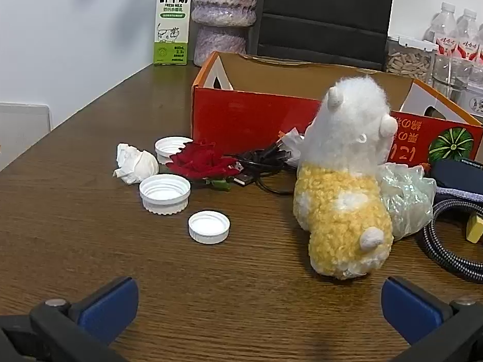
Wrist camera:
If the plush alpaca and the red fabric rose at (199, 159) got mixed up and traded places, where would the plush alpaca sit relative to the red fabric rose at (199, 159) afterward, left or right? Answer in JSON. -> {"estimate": "left"}
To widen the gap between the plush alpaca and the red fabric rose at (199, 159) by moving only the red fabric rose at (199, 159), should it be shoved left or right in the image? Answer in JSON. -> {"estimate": "left"}
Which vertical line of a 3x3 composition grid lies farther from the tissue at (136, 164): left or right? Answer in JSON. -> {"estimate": "right"}
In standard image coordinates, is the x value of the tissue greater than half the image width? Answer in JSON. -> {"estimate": "no"}
